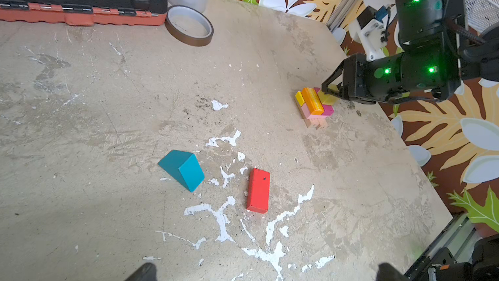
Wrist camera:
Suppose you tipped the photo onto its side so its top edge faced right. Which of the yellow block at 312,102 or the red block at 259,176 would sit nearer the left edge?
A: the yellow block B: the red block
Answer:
B
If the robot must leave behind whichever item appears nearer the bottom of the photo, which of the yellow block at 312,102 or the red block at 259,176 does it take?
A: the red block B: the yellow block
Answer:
B
